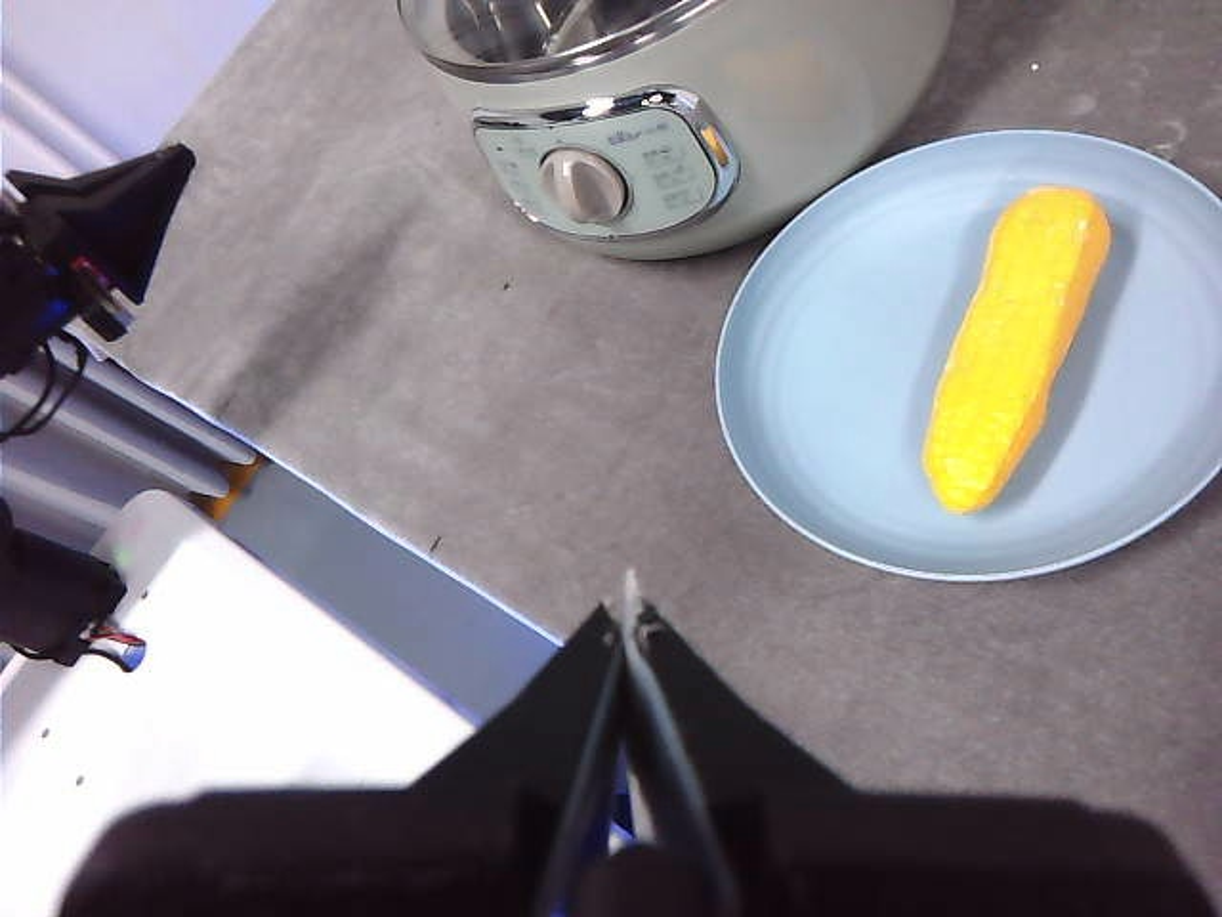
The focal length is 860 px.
1. The yellow corn — real length?
roughly 129 mm
